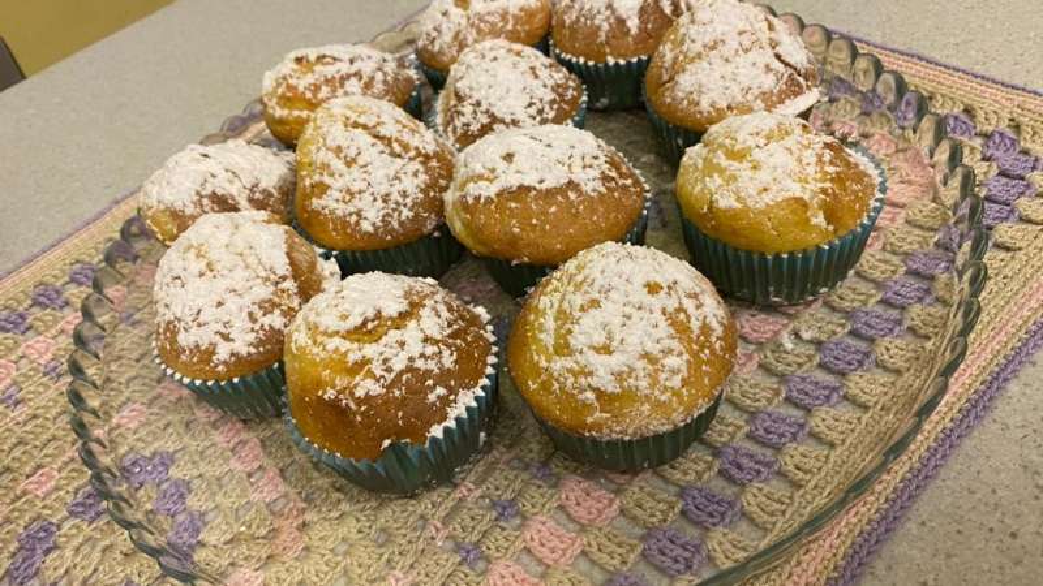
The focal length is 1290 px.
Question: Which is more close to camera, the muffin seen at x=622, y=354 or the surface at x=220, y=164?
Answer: The muffin seen at x=622, y=354.

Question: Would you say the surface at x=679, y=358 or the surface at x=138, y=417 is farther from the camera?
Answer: The surface at x=138, y=417.

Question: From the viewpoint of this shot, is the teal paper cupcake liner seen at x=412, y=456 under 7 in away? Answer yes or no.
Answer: No.

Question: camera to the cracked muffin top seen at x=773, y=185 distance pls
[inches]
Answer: Around 17.2 in.

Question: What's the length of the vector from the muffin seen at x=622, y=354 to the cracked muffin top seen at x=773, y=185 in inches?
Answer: Around 3.5 in.

